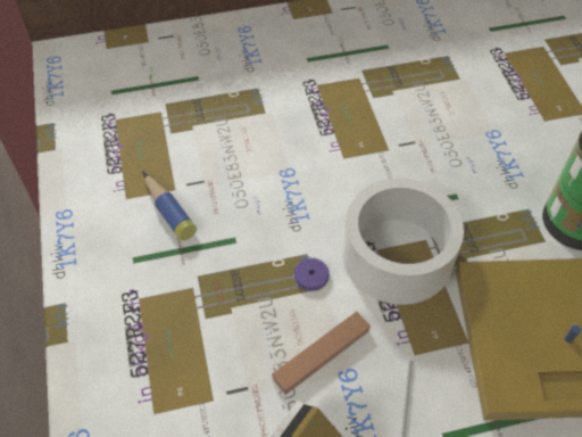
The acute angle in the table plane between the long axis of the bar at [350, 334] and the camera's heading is 52 deg.
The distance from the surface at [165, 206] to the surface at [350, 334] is 19.9 centimeters.
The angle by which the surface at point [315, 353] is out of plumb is 90 deg.
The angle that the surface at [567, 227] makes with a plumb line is 0 deg.
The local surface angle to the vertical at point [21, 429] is 0 deg.
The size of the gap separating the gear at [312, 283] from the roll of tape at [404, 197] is 1.5 centimeters.
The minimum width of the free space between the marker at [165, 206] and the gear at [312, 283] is 9.4 centimeters.
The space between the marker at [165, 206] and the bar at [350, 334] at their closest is 14.8 centimeters.
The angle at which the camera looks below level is 55 deg.
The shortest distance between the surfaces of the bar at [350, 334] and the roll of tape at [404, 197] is 2.4 centimeters.
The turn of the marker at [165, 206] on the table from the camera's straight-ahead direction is 34 deg.
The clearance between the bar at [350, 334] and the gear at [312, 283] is 3.7 centimeters.
